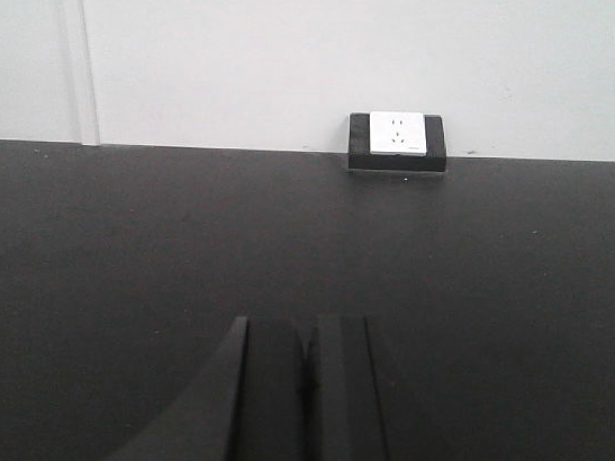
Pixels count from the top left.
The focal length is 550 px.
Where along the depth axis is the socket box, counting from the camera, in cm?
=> roughly 83.2 centimeters
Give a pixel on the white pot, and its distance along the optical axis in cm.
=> There isn't a white pot in this view.
